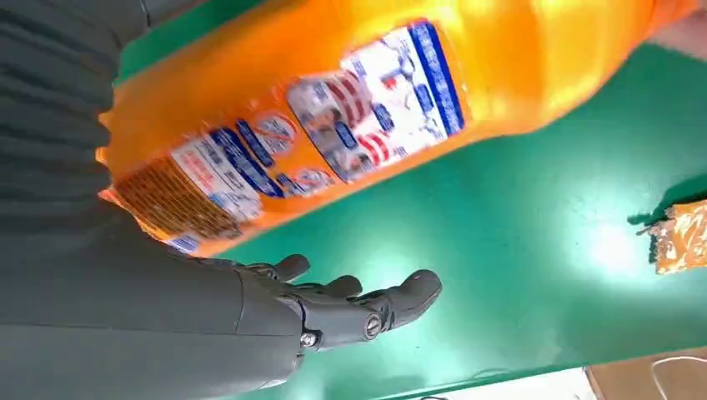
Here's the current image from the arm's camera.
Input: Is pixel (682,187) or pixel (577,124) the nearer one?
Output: pixel (577,124)
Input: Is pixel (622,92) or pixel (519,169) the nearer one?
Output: pixel (622,92)
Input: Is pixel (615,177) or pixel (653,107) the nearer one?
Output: pixel (653,107)
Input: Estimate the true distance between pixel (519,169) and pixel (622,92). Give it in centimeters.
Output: 7.0
